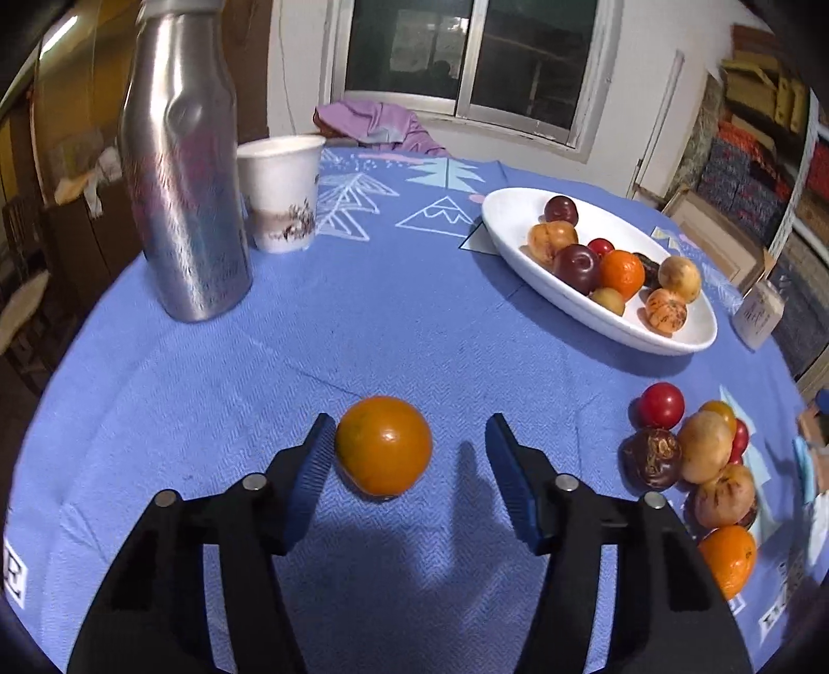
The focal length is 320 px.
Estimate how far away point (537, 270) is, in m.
0.189
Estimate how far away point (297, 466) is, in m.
0.081
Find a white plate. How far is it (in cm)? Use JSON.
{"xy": [513, 209], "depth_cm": 29.5}
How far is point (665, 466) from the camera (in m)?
0.116
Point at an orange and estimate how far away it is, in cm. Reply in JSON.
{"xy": [384, 438], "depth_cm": 10.4}
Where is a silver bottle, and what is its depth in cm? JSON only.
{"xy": [176, 134], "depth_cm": 9.6}
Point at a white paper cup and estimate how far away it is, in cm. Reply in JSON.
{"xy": [277, 169], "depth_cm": 18.0}
